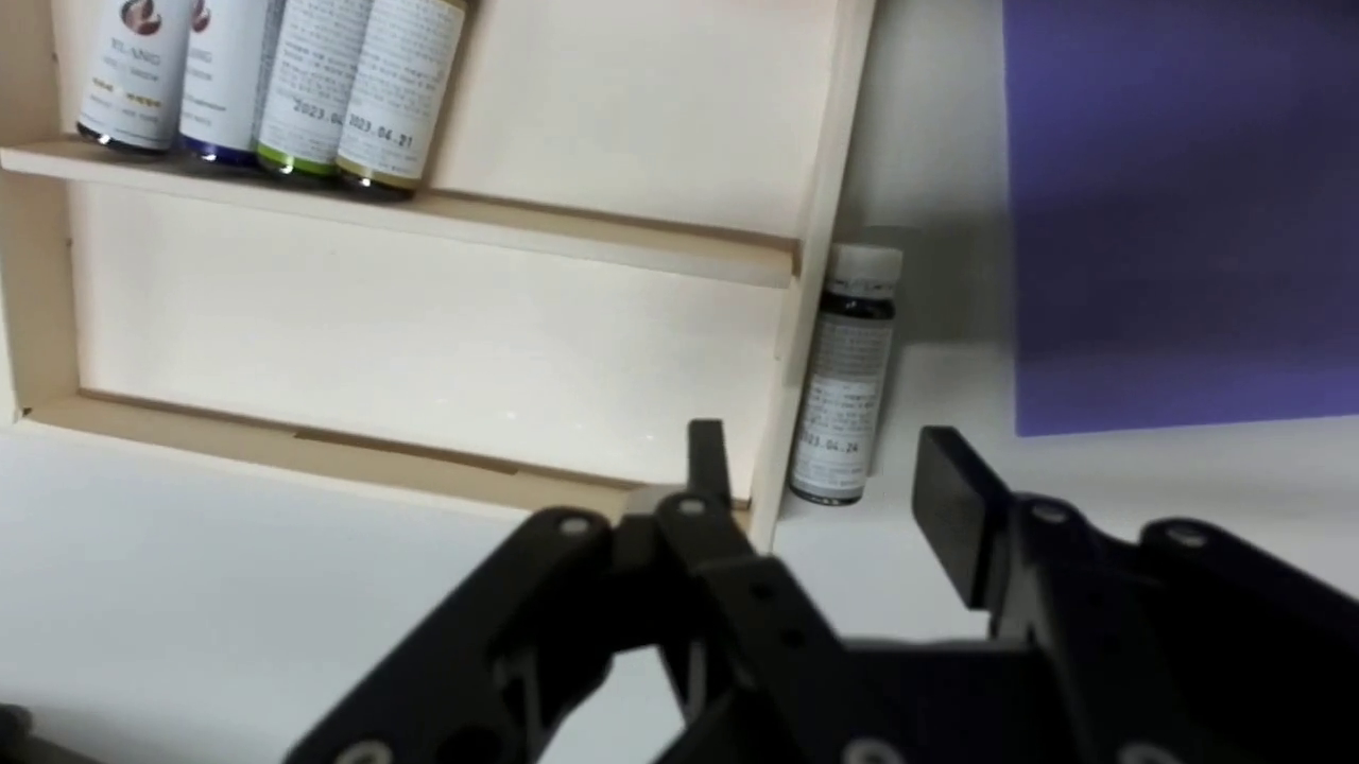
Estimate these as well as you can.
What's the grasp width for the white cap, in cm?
Approximately 2 cm.
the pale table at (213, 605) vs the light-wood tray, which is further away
The pale table.
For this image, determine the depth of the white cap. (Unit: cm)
Approximately 22 cm.
